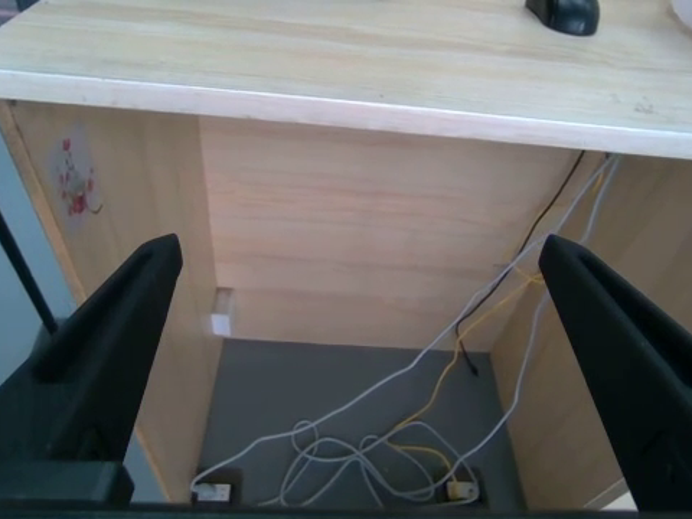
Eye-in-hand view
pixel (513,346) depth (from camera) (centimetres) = 118.9
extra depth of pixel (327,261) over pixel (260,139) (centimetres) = 22.1
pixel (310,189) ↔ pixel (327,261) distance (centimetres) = 20.3
